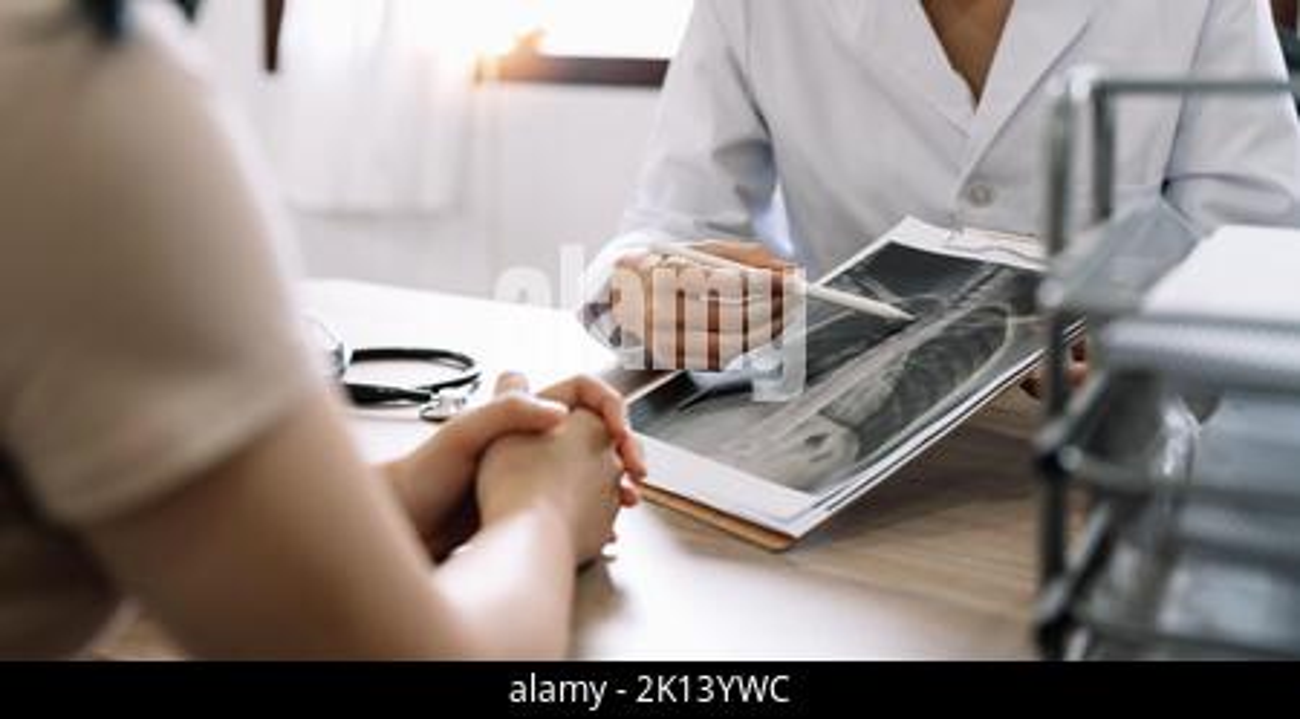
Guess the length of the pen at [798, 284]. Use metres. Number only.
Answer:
0.158
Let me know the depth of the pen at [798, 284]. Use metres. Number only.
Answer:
1.329
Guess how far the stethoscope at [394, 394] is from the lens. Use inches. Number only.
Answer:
54.4
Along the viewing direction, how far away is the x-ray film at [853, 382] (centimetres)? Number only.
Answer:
124.4
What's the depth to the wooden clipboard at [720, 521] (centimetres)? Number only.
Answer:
116.3
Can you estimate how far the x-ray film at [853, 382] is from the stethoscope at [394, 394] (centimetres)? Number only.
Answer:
30.3
